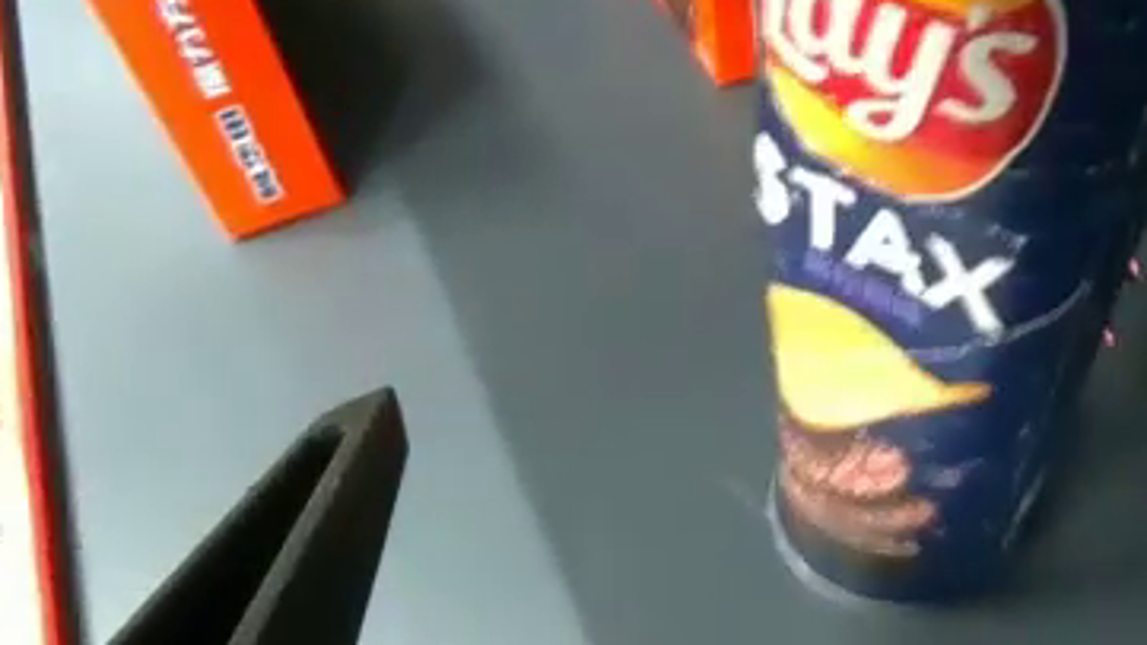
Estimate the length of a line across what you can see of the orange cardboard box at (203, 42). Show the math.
True size ≈ 4.0 cm
Endpoints: (135, 76), (260, 14)
Size in the image = √((260 − 135)² + (76 − 14)²) = 140 px
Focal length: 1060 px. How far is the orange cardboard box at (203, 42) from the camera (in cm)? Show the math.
Distance from the camera = focal length × true size / size in the image = 1060 × 4.0 / 140 = 30.3 cm
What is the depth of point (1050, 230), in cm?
16.6
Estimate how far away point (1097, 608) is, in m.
0.285
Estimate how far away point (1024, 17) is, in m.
0.133
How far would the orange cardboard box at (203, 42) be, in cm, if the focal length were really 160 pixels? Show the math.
Distance from the camera = focal length × true size / size in the image = 160 × 4.0 / 140 = 4.6 cm
